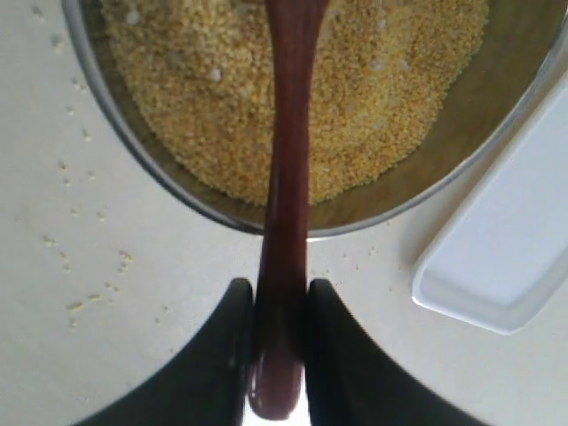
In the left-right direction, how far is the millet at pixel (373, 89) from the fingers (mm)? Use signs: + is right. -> 29
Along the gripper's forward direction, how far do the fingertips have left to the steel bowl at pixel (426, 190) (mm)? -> 28
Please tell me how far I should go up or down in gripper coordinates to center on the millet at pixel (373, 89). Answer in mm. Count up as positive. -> 55
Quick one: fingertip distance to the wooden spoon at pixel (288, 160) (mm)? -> 43
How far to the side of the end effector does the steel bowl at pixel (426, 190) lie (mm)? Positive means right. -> 46
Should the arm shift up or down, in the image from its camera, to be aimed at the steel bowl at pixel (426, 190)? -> up
